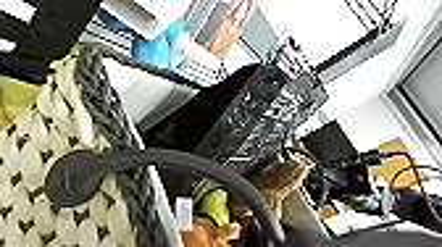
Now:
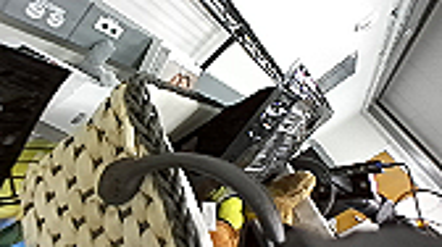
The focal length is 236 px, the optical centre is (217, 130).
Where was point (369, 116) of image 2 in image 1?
[388, 101]
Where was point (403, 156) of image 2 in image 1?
[417, 144]
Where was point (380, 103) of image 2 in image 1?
[401, 88]
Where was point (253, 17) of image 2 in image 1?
out of view
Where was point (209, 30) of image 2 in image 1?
out of view
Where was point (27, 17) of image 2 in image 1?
out of view
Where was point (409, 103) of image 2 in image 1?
[434, 90]
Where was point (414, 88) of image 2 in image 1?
out of view
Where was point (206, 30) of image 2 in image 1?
out of view
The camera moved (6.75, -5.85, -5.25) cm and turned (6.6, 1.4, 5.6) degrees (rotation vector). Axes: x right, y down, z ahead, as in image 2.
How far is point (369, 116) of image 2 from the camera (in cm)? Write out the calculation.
In image 1: (388, 101)
Lens distortion: small
Corrected for the turn = (388, 101) rotated by (-6.6, -1.4, -5.6) degrees = (375, 113)
Disparity in x = 375 - 369 = 6 px, too small to triangulate
Depth by eye ≈ 377.1 cm
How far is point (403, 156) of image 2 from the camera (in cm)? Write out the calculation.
In image 1: (417, 144)
Lens distortion: small
Corrected for the turn = (417, 144) rotated by (-6.6, -1.4, -5.6) degrees = (411, 152)
Disparity in x = 411 - 403 = 8 px, too small to triangulate
Depth by eye ≈ 350.9 cm
